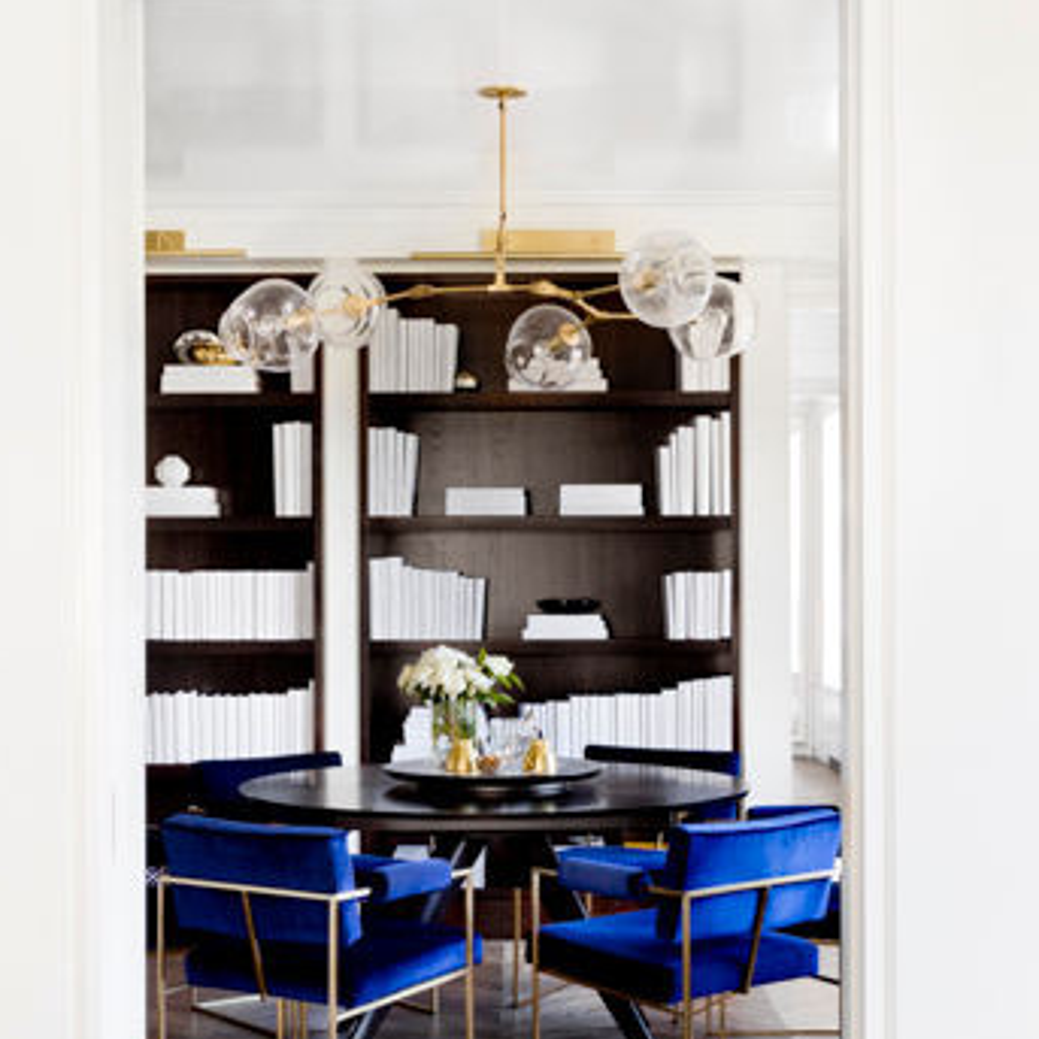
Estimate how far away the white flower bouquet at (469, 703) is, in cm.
482.0
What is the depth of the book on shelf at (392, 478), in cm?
653.9
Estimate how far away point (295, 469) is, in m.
6.539
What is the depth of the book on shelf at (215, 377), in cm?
644.1
